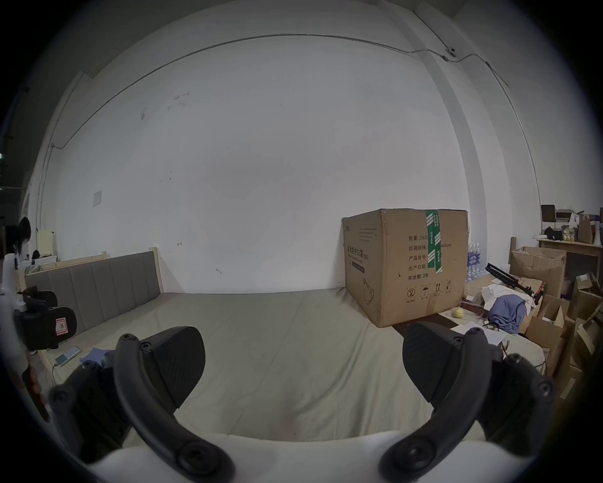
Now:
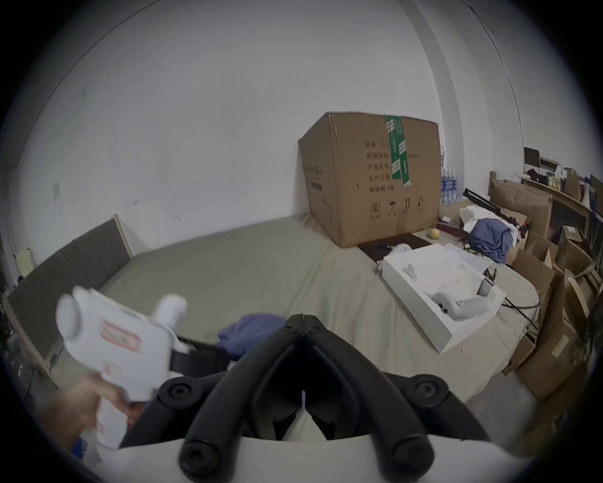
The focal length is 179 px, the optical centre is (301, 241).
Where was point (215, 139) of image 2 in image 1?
[266, 206]
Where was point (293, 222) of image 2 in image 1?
[331, 296]
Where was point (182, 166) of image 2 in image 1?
[231, 224]
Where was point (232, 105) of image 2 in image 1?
[285, 176]
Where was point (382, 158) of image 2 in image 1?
[421, 250]
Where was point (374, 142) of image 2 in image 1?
[416, 236]
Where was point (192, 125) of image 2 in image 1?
[246, 187]
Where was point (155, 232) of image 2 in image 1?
[191, 276]
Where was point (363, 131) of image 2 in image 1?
[408, 227]
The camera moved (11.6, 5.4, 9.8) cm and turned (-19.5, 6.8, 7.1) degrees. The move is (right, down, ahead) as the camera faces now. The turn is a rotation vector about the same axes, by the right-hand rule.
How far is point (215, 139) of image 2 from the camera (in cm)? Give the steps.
In image 1: (266, 206)
Lens distortion: too large to triangulate
Estimated depth ≈ 93.8 cm
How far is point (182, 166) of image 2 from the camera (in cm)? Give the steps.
In image 1: (231, 224)
Lens distortion: too large to triangulate
Estimated depth ≈ 95.3 cm
